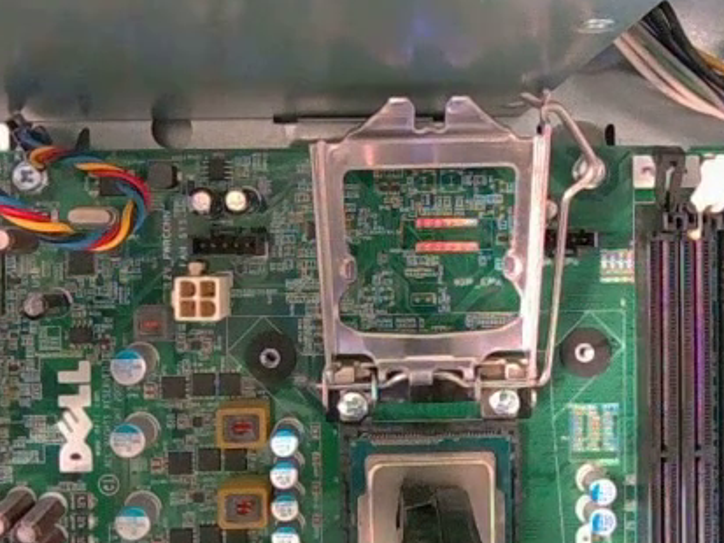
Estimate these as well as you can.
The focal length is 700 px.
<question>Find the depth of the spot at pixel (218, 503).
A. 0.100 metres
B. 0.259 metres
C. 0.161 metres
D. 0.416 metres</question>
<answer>C.</answer>
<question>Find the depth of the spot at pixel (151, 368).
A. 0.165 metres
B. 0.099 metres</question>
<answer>A.</answer>
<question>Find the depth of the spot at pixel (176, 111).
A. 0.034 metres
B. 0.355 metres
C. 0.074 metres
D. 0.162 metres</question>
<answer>D.</answer>
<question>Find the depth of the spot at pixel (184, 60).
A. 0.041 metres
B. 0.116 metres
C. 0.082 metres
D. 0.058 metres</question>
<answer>B.</answer>
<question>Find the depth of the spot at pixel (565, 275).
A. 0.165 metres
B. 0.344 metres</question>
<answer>A.</answer>
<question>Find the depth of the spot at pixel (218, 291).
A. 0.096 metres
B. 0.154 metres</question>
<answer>B.</answer>
